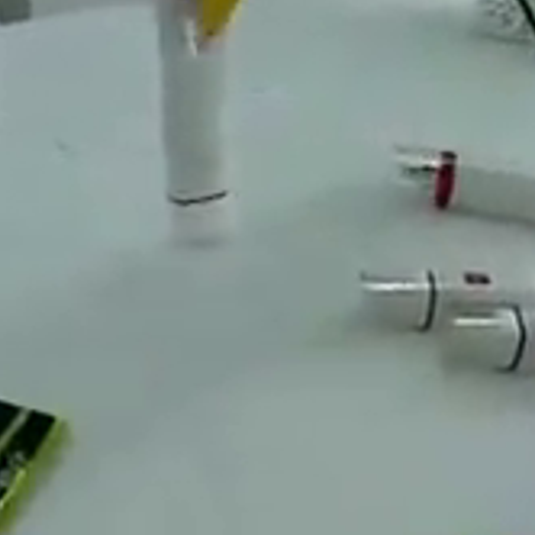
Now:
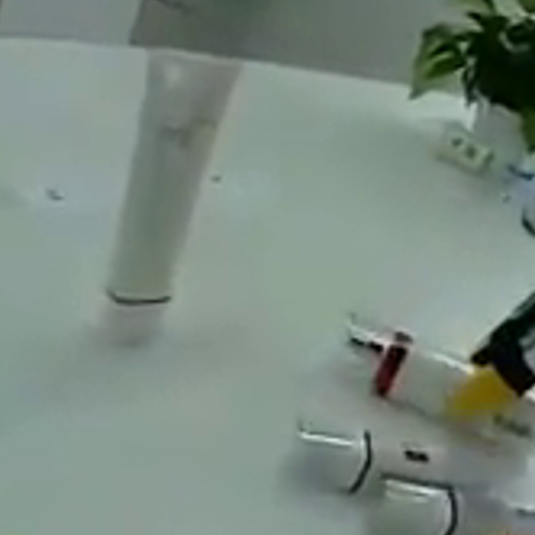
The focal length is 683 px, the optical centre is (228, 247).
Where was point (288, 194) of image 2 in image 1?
[331, 92]
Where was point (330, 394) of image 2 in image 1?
[393, 252]
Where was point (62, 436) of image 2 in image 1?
[148, 329]
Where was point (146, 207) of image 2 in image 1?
[182, 113]
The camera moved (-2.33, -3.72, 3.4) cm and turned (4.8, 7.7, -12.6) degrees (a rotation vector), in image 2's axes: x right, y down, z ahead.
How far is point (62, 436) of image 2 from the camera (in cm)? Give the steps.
Match in image 1: (148, 329)
Lens distortion: too large to triangulate
Depth by eye ≈ 33.9 cm
